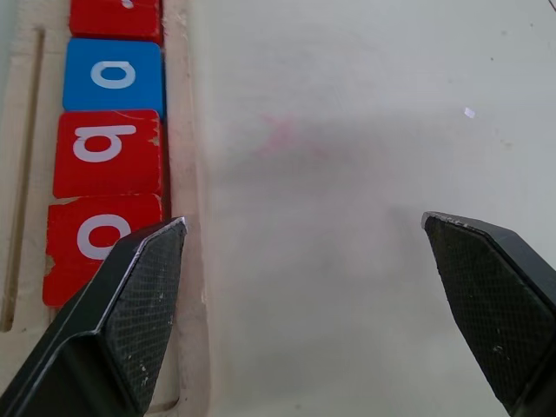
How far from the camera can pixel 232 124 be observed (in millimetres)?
125

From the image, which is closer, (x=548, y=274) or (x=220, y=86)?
(x=548, y=274)

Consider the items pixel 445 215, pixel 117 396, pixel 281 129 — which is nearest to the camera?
pixel 117 396

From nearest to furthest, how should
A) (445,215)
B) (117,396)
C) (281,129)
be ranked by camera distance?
(117,396) → (445,215) → (281,129)

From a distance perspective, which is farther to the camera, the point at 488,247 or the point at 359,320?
the point at 359,320

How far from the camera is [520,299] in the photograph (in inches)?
2.50

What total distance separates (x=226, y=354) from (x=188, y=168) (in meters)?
0.059

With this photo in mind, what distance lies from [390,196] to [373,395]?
0.212 feet

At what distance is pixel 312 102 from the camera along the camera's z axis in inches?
5.28

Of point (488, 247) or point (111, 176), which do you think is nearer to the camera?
point (488, 247)

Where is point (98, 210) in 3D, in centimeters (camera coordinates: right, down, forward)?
(-5.0, 0.1, 9.8)

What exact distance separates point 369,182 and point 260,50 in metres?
0.069

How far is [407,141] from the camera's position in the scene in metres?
0.134

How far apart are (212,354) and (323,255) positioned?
0.045 meters

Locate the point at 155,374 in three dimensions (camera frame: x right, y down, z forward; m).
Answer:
(-0.025, 0.036, 0.073)

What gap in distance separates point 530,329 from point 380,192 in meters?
0.069

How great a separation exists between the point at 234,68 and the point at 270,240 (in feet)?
0.231

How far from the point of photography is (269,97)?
13.2cm

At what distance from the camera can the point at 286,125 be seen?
0.422ft

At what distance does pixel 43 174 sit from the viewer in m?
0.105

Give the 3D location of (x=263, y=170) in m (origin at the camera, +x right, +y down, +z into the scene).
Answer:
(-0.003, -0.013, 0.120)

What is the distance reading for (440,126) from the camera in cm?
14.0

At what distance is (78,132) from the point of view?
4.18 inches
